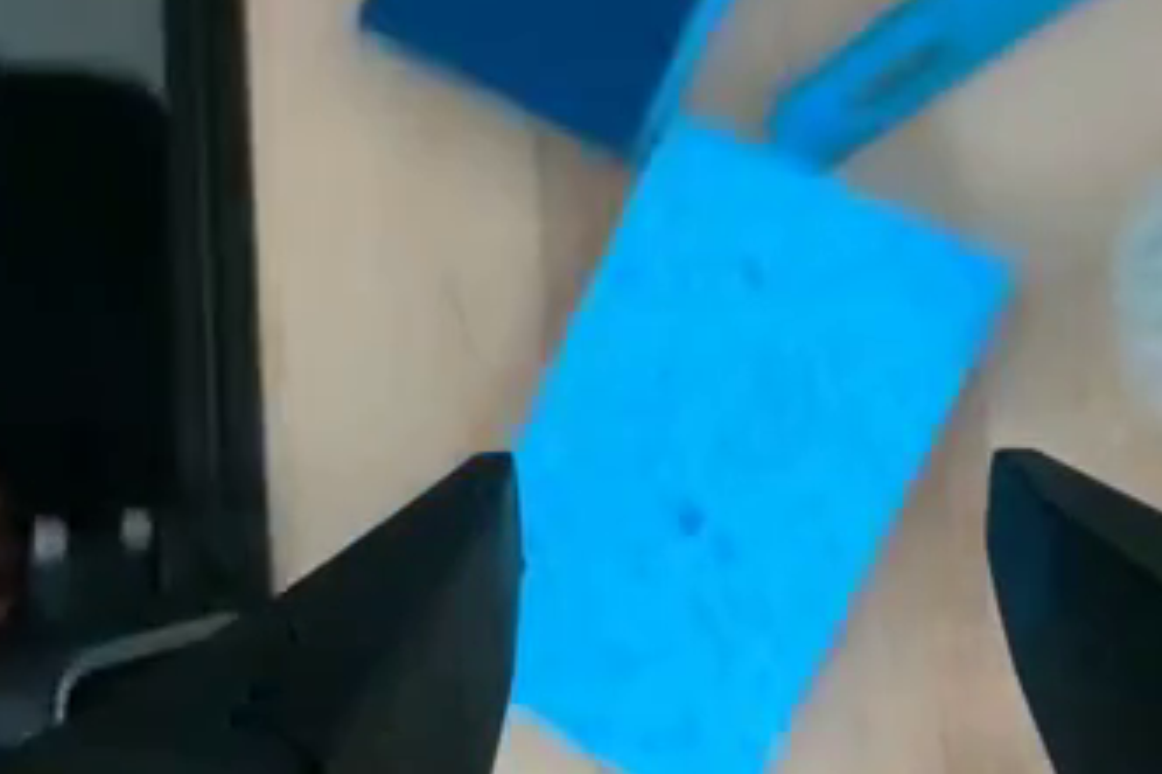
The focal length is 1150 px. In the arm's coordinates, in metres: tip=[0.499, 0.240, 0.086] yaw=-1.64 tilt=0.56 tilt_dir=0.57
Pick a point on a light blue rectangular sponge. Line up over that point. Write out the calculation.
Light blue rectangular sponge: pixel (750, 520)
Spot straight below the gripper: (911, 482)
Gap right in the picture ≈ -0.026 m
Gap up in the picture ≈ -0.006 m
Picture right, in the arm's axes = (cos(yaw), sin(yaw)) = (cos(-1.64), sin(-1.64)) = (-0.069, -0.998)
Picture up, in the arm's axes = (-sin(yaw), cos(yaw)) = (0.998, -0.069)
Move = gap right × picture right + gap up × picture up = -0.026 × (-0.069, -0.998) + (-0.006) × (0.998, -0.069) = (-0.004, 0.026) m
Target = tip + move = (0.499, 0.240) + (-0.004, 0.026) = (0.495, 0.266) m
Length of the move = √((-0.004)² + 0.026²) = 0.026 m
Lined up to begin with (within 0.02 m)? 0.026 ≥ 0.02, so no
